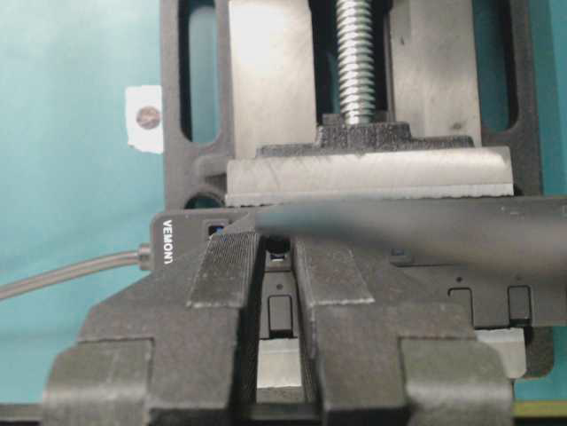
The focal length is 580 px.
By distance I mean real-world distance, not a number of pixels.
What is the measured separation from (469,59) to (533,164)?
0.179 feet

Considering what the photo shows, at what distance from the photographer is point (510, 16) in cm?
25.1

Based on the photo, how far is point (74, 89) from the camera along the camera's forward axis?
25.8 cm

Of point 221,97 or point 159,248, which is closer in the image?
point 159,248

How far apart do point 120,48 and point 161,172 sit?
6.0cm

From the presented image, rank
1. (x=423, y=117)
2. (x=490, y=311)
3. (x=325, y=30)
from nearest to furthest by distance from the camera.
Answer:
1. (x=490, y=311)
2. (x=423, y=117)
3. (x=325, y=30)

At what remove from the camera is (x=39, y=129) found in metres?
0.26

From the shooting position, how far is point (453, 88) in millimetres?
228

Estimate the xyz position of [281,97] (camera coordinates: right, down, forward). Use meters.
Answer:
(0.000, -0.049, 0.228)

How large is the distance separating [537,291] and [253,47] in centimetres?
14.0

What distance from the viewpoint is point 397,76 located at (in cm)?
22.8

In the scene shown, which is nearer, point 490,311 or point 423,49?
point 490,311

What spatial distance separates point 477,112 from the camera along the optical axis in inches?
8.94

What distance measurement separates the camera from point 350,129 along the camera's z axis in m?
0.21

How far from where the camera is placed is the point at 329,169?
0.20 meters

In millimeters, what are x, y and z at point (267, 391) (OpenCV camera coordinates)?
(-4, 59, 198)

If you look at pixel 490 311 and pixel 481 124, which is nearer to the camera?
pixel 490 311

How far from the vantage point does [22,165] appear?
256mm

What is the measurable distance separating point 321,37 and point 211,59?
5.1 centimetres

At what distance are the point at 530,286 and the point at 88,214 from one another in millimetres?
182

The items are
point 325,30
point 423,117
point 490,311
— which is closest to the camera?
point 490,311

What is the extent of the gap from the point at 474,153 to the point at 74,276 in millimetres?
150

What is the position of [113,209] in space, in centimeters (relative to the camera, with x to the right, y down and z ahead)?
(-7.4, -0.5, 25.5)
